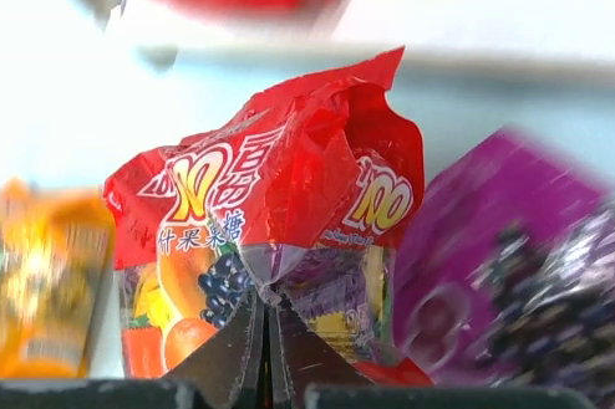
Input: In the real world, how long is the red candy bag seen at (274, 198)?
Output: Roughly 115 millimeters.
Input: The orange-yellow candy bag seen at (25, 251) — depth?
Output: Roughly 328 millimeters.
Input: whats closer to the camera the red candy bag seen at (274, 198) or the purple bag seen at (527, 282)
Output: The red candy bag.
